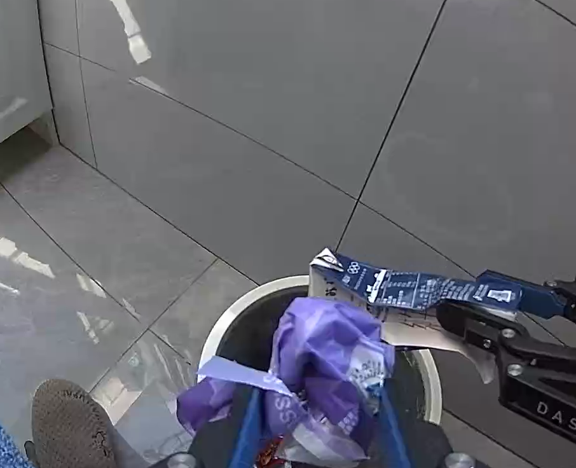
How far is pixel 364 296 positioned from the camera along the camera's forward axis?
215 mm

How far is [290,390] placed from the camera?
4.10 inches

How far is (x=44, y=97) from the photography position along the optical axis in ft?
2.496

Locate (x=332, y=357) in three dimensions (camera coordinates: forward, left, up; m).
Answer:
(0.106, -0.012, -0.034)

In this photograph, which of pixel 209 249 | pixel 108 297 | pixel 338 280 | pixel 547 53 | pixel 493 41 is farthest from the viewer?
pixel 209 249

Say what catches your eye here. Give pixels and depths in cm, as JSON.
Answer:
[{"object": "tiled wall", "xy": [324, 69], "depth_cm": 38.2}, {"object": "bag", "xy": [324, 367], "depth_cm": 10.4}, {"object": "floor", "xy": [82, 266], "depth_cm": 69.2}, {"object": "carton", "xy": [406, 288], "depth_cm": 21.3}, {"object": "shoe", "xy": [69, 434], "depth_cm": 42.1}]

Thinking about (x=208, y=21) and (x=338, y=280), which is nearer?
(x=338, y=280)

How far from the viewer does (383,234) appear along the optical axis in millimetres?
475

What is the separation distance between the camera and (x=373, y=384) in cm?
10.7

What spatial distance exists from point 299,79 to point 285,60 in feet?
0.089

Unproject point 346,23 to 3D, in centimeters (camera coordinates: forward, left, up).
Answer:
(33.6, -5.1, 20.5)

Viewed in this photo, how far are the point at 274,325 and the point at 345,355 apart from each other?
359 millimetres

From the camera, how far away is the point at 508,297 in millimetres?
184

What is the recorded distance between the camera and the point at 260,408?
10.3 cm

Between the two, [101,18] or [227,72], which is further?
[101,18]

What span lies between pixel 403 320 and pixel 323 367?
11.8 centimetres

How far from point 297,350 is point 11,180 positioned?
3.273 ft

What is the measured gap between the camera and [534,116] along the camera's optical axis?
11.06 inches
